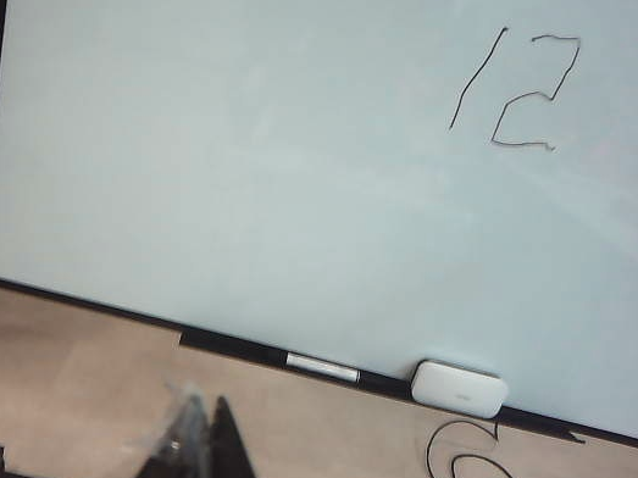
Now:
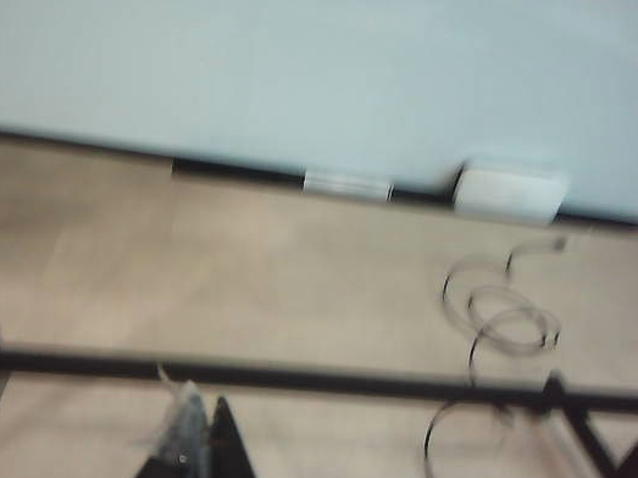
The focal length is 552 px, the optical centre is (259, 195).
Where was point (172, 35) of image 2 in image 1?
[194, 241]
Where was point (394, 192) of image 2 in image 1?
[363, 375]
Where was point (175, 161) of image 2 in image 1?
[181, 331]
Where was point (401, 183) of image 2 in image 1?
[369, 370]
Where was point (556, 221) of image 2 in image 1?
[499, 419]
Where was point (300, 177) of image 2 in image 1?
[284, 354]
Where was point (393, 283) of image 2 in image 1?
[380, 435]
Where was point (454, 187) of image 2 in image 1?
[412, 379]
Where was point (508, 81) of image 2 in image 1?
[455, 300]
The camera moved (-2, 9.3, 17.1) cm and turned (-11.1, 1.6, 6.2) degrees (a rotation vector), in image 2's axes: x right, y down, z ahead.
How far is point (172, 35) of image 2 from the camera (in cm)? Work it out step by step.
Match in image 1: (194, 241)
Lens distortion: small
Without the rotation = (194, 241) rotated by (11.1, -1.6, -6.2) degrees = (178, 142)
Parallax in y = 142 − 35 = 107 px
Pixels from centre = 142 − 195 = -53 px
Depth = (focal length × move down − pixels from centre × move ahead) / parallax = (552 × 9.3 − (-53) × 17.1) / 107 = (5133.6 − (-906.3)) / 107 = 6039.9 / 107 = 56.4 cm
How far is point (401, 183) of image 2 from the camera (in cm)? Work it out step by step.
Match in image 1: (369, 370)
Lens distortion: small
Without the rotation = (369, 370) rotated by (11.1, -1.6, -6.2) degrees = (361, 246)
Parallax in y = 246 − 183 = 63 px
Pixels from centre = 246 − 195 = 51 px
Depth = (focal length × move down − pixels from centre × move ahead) / parallax = (552 × 9.3 − 51 × 17.1) / 63 = (5133.6 − 872.1) / 63 = 4261.5 / 63 = 67.6 cm
